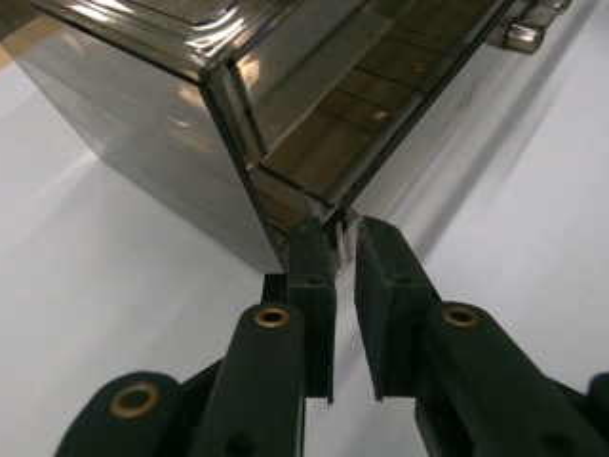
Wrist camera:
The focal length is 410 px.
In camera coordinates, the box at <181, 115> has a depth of 8.0 cm.
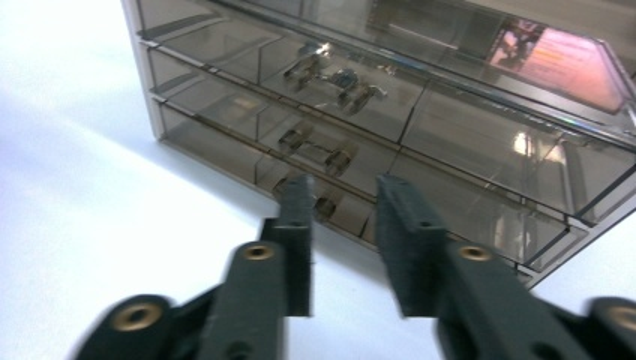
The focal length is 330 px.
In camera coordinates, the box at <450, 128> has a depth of 12.3 cm.
